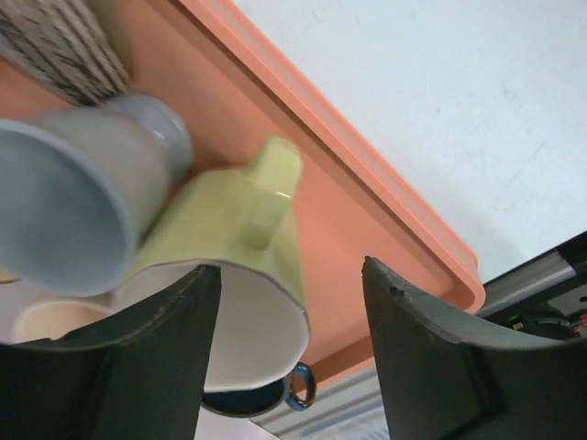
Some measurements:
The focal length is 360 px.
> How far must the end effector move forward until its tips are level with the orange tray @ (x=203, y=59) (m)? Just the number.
0.120
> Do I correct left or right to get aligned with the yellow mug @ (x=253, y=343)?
left
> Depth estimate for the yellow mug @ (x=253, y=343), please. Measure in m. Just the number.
0.169
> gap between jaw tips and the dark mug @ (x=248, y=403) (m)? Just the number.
0.185
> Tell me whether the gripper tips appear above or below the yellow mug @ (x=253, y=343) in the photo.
above
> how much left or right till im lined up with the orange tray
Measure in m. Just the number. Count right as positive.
-0.051
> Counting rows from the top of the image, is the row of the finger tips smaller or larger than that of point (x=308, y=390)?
smaller
